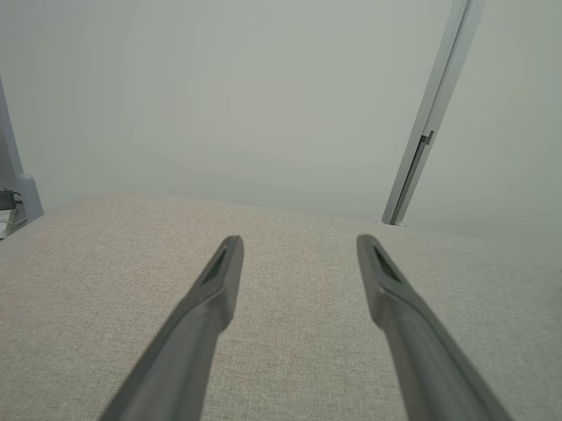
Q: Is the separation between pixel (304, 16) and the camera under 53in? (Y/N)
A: Y
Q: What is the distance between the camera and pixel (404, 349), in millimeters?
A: 64mm
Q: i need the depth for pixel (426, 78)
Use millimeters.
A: 642mm
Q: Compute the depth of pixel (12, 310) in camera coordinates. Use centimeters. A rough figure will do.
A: 25cm
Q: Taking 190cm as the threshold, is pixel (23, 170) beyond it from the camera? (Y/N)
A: N
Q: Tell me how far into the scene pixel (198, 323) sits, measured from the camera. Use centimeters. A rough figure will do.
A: 7cm
